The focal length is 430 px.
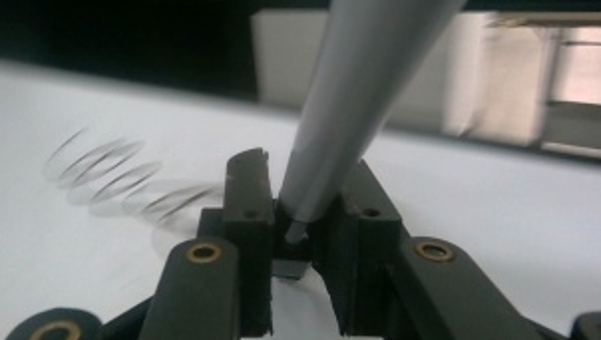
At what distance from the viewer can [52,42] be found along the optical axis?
0.94m

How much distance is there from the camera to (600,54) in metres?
1.52

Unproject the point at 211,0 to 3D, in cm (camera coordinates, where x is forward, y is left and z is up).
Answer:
(130.1, 27.4, 52.3)

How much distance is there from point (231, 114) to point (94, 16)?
1057mm

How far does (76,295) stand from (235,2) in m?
1.24

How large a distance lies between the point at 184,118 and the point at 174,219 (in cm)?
4.3

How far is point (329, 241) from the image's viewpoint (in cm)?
9.1

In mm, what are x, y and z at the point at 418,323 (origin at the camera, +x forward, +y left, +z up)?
(66, -17, -22)

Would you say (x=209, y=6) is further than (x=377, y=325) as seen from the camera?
Yes

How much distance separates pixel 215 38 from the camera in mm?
1444

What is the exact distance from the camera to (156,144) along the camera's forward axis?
0.558 ft

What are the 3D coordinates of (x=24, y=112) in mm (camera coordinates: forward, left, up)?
(210, 144, 30)

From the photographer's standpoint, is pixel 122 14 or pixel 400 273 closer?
pixel 400 273

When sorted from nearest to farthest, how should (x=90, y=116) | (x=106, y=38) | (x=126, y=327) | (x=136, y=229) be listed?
(x=126, y=327) → (x=136, y=229) → (x=90, y=116) → (x=106, y=38)

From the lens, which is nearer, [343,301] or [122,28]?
[343,301]

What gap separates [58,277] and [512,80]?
251.3cm

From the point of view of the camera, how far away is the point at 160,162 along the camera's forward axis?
166 mm

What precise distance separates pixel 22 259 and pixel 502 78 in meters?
2.51

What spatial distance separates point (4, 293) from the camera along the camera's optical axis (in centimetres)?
16.6

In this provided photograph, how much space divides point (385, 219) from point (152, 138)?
122 millimetres

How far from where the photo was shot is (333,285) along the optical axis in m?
0.09

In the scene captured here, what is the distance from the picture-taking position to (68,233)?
166 mm

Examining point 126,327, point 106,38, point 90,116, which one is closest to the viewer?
point 126,327
